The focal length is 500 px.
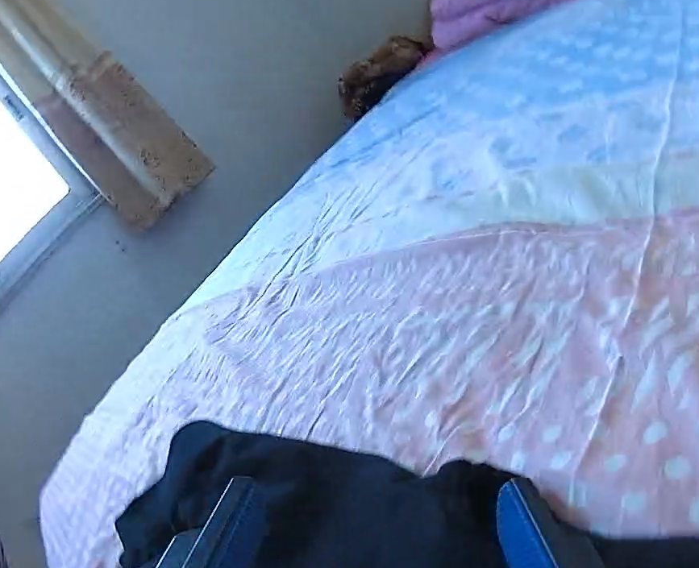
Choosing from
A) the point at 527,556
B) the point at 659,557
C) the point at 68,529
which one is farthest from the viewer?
the point at 68,529

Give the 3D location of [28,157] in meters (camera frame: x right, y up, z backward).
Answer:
(-1.102, 0.475, -1.418)

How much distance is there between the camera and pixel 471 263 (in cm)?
33.6

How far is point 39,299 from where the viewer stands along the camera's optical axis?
4.439ft

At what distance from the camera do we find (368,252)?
0.461m

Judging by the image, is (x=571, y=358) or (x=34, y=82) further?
(x=34, y=82)

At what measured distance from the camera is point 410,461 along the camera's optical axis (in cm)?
23.2

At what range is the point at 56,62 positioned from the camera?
127.2cm

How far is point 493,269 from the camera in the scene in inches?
12.38

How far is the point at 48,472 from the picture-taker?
1.270 m

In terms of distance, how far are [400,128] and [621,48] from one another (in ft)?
1.287

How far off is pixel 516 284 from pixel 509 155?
0.185 m

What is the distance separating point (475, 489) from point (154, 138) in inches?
62.05

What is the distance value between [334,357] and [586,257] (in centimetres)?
18.9

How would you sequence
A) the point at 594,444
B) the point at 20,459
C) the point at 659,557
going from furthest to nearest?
the point at 20,459, the point at 594,444, the point at 659,557

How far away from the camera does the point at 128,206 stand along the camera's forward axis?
147.2cm

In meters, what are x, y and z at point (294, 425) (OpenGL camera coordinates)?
(-0.037, -0.094, -0.320)

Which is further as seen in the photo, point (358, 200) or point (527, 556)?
point (358, 200)

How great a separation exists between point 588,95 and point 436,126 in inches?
9.88

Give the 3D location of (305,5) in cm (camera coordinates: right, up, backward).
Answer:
(-20.9, 127.2, -199.0)

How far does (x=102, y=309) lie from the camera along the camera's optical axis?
4.818 ft

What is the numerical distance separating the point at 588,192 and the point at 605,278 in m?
0.097

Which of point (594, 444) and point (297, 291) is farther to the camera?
point (297, 291)
